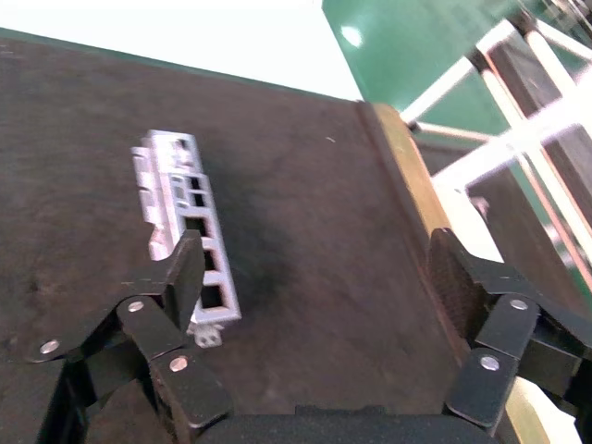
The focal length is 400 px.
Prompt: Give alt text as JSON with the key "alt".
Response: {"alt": "A black two-fingered gripper over a dark surface with a pale slotted part lying on it"}

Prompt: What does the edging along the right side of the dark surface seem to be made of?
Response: It seems to be made of wood.

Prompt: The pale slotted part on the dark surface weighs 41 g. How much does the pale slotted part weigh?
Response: The pale slotted part weighs 41 g.

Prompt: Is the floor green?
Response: Yes, the floor in the background is green.

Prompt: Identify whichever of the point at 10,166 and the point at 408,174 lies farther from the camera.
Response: the point at 408,174

